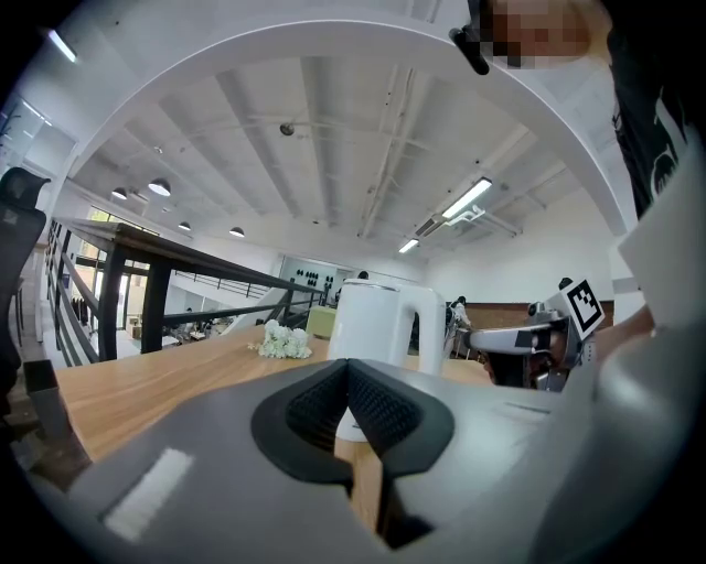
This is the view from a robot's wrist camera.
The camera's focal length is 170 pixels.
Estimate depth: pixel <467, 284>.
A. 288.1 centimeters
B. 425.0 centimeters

B. 425.0 centimeters

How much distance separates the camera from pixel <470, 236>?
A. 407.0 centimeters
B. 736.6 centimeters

A. 407.0 centimeters

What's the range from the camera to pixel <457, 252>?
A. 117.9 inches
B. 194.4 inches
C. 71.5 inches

B. 194.4 inches

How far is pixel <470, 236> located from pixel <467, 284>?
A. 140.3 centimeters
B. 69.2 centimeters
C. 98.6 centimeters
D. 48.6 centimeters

A. 140.3 centimeters

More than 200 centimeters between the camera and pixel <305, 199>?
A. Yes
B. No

A. Yes

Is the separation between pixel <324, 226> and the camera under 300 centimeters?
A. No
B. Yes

A. No

